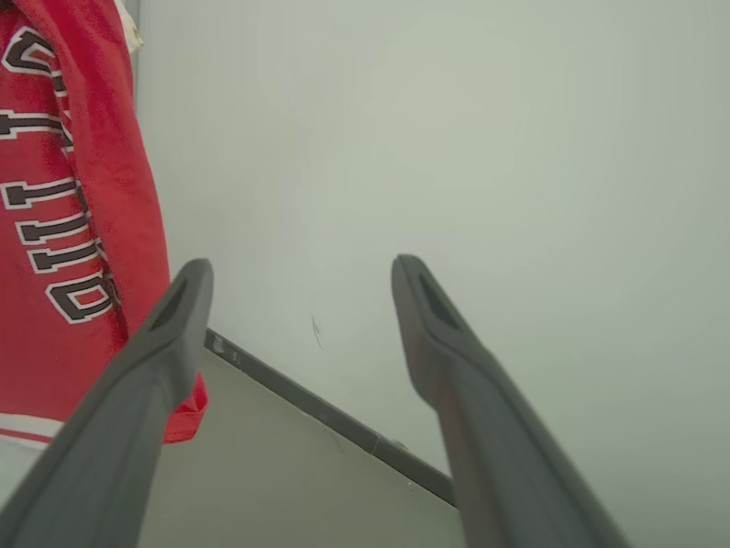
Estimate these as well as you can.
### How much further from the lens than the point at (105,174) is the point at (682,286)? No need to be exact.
36 cm

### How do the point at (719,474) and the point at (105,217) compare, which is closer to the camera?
the point at (105,217)

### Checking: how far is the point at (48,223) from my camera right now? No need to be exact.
20 cm

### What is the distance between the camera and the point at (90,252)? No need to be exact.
22 cm

